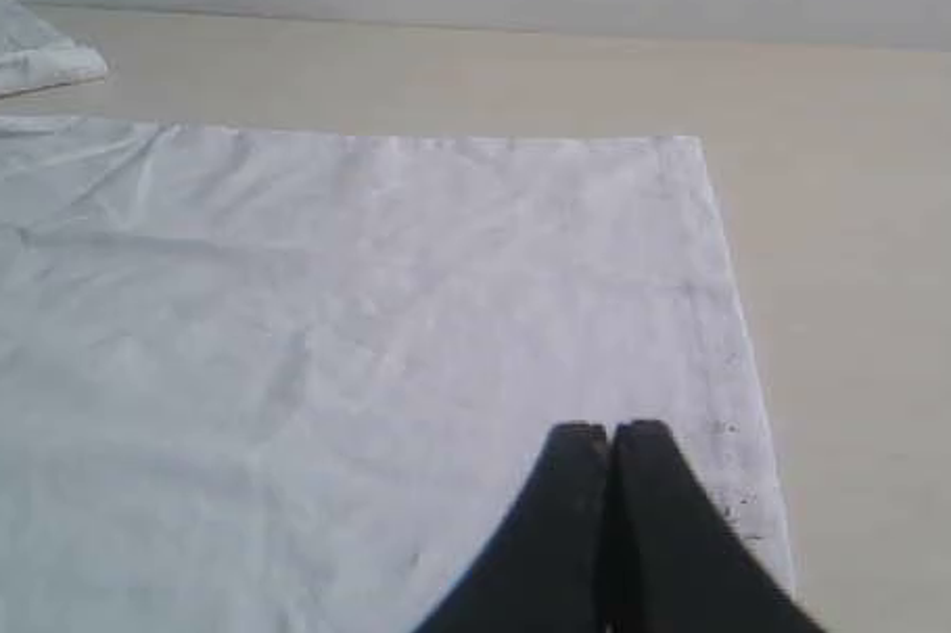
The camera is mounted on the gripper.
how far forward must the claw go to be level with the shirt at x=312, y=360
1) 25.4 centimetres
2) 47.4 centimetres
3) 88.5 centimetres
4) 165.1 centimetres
1
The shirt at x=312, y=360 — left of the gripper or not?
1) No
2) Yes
2
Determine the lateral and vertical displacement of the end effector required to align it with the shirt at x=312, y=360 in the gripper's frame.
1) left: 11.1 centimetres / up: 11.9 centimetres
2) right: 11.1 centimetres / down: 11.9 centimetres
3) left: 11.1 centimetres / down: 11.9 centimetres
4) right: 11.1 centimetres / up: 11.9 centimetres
3
